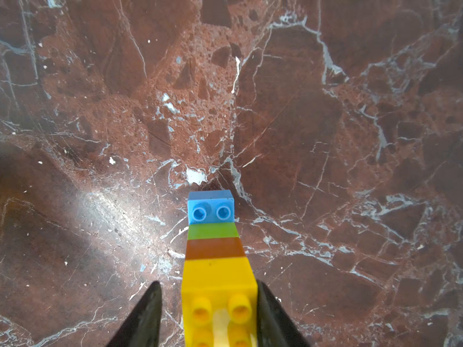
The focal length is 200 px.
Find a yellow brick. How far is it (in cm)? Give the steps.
Pixel: (219, 287)
Opposite edges: (182, 304), (256, 304)
Apparent size = 256 - 182 = 74 px
Real size ~ 3.1 cm
Distance = focal length * real size / apparent size = 200 * 3.1 / 74 = 8.4 cm
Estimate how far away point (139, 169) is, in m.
0.185
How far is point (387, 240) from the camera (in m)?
0.210
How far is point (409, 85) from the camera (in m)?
0.177
